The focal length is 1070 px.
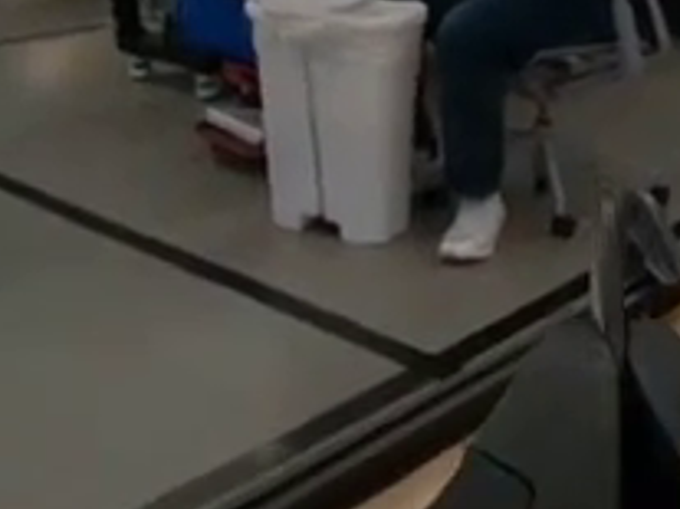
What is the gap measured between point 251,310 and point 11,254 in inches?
27.49

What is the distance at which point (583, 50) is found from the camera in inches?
103.19

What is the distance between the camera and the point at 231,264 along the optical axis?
2.65 metres

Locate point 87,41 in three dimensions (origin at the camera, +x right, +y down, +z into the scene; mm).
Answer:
(-1120, -974, 5021)

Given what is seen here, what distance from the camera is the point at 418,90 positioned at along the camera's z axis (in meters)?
2.85

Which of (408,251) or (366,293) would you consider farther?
(408,251)

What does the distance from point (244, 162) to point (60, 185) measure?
535 mm

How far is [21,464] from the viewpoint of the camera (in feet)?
6.18

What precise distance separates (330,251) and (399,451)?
2275 millimetres

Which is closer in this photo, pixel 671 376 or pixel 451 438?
pixel 671 376

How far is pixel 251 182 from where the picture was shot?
3229 millimetres

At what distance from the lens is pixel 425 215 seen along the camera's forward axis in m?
2.89

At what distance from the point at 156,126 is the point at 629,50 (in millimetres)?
1762

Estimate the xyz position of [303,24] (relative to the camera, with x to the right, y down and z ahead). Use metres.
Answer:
(-0.081, -0.560, 2.610)

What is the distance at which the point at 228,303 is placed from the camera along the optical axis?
244.6cm

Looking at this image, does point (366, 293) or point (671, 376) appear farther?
point (366, 293)

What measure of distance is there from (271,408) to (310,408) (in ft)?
0.23

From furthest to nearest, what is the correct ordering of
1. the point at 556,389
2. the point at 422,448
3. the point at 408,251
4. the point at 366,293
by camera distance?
the point at 408,251 → the point at 366,293 → the point at 422,448 → the point at 556,389

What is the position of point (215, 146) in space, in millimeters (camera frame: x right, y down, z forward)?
(-384, -351, 3507)

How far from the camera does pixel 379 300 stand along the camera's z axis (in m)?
2.44

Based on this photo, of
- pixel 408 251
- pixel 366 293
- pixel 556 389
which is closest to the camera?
pixel 556 389

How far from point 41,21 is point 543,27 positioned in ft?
10.86

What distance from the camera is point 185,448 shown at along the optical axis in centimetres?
190.7
